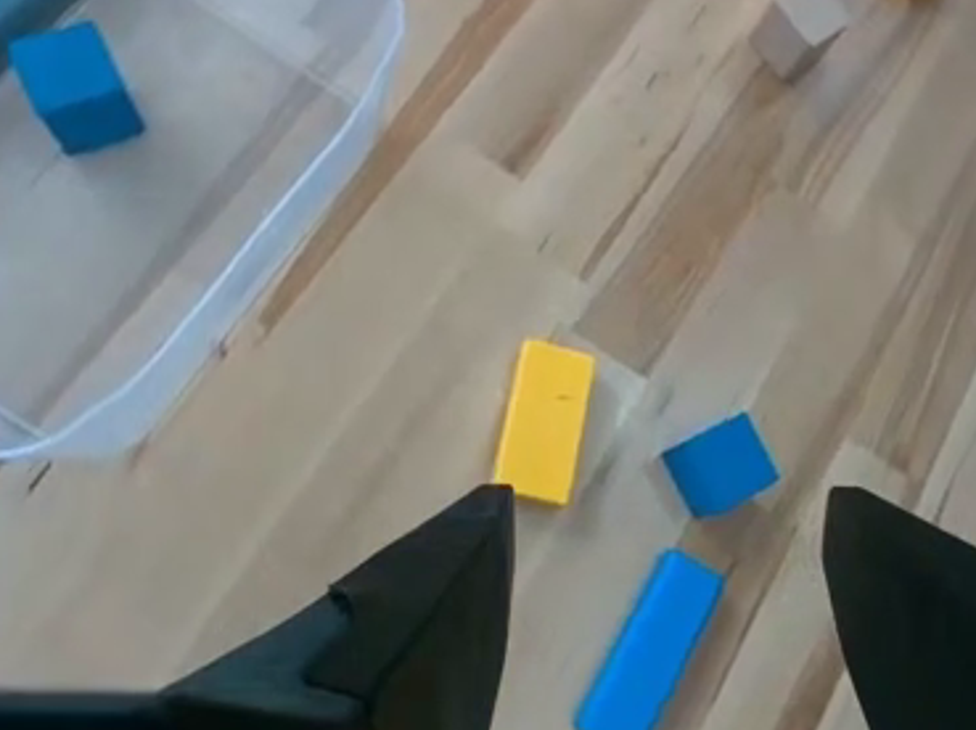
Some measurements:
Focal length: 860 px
Suppose the yellow block at column 546, row 416 gets towed away from the blue cube at column 720, row 464. Which side of the yellow block at column 546, row 416 is at the back, right or left?
right

From the camera's perspective, is 'to the left of the yellow block at column 546, row 416' a wrong description of where the blue cube at column 720, row 464 is?
yes

Reading the picture upward from its lower edge, which comes last, the blue bar or the blue cube at column 720, row 464?
the blue cube

Using top-left origin pixel coordinates, which of the yellow block at column 546, row 416 or the blue bar has the maximum vertical coordinate?
the blue bar

